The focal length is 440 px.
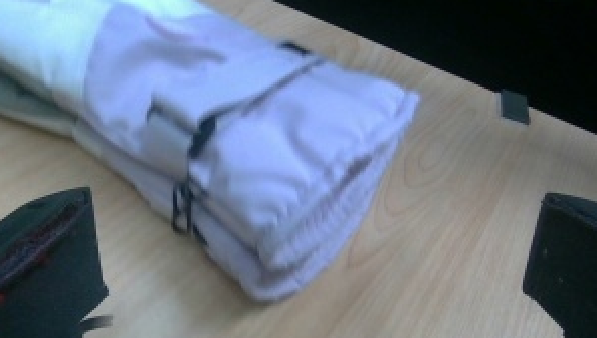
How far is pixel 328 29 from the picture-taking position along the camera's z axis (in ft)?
1.370

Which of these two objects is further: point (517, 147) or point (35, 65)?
point (517, 147)

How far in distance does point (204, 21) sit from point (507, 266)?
204mm

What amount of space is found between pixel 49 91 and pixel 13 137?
0.063m

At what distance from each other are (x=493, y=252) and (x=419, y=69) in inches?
7.77

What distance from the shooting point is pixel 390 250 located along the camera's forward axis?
8.83 inches

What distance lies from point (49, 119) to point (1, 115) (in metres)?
0.051

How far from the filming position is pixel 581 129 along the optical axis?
353 mm

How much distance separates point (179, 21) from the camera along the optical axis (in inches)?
8.62

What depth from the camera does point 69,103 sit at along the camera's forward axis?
0.194m

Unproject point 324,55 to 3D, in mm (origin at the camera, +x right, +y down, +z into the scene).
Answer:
(21, -96, 377)

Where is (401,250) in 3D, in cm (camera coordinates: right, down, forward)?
(5.2, 4.2, 22.6)

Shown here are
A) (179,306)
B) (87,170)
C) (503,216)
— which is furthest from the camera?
(503,216)

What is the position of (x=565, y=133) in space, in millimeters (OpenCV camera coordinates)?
(202, -26, 344)

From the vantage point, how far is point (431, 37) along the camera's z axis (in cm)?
42.2

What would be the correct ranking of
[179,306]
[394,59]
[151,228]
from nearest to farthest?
[179,306] < [151,228] < [394,59]

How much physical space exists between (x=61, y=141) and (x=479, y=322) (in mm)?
236

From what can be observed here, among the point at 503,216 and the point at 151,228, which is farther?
the point at 503,216

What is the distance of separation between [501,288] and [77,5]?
246 mm

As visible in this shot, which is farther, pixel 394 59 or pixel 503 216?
pixel 394 59

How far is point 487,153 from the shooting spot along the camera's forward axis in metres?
0.307

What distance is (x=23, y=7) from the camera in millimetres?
204

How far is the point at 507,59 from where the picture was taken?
389 mm
